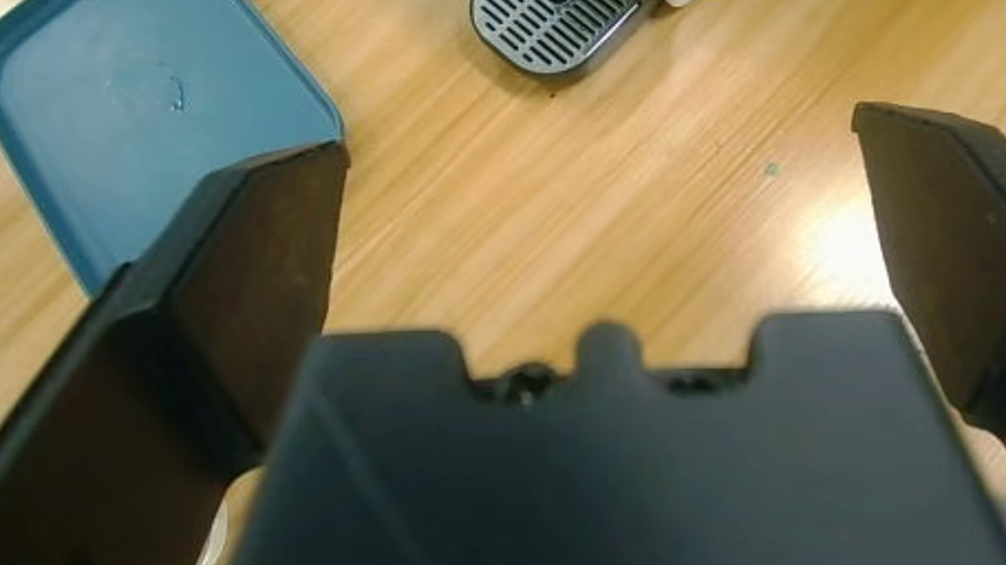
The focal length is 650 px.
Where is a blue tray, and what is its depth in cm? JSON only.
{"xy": [135, 76], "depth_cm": 41.2}
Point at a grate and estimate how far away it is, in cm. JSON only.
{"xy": [548, 9], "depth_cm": 37.8}
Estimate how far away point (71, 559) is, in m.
0.06
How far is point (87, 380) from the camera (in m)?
0.07
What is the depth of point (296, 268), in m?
0.10
